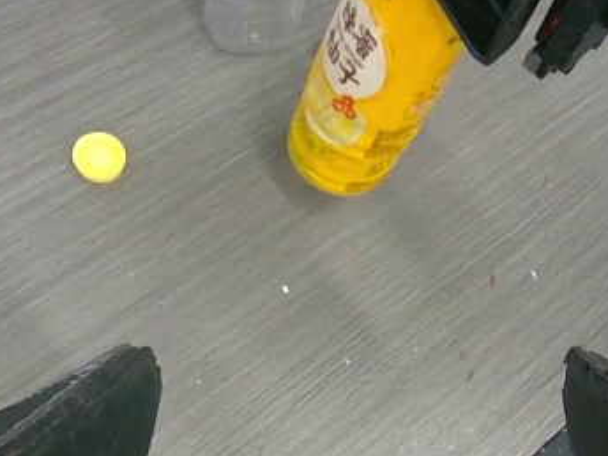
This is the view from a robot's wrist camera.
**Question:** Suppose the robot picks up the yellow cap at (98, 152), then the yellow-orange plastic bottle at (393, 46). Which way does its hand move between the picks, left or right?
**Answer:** Right

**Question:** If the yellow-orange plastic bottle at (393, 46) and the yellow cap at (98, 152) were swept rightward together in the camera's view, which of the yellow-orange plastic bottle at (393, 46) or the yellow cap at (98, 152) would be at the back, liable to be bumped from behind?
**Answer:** The yellow cap

